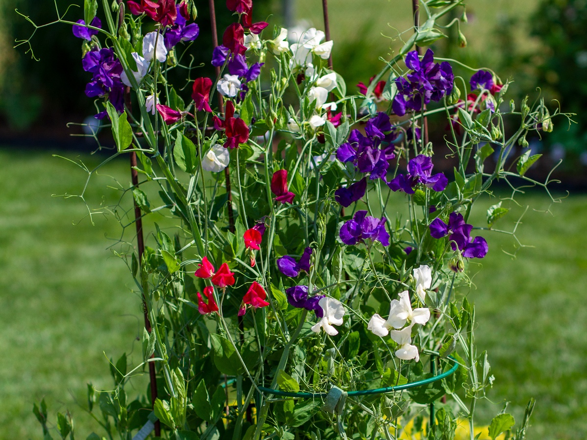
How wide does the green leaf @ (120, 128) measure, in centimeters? Somewhere near 2.2 cm.
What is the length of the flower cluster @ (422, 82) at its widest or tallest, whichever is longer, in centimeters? Approximately 9.3 cm.
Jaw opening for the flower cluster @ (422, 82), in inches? My estimate is 2.5 in.
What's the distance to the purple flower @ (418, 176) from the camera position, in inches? Its depth is about 49.7 in.
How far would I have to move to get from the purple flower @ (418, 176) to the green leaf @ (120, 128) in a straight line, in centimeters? Somewhere around 37.3 cm.
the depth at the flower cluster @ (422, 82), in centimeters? Its depth is about 130.4 cm.
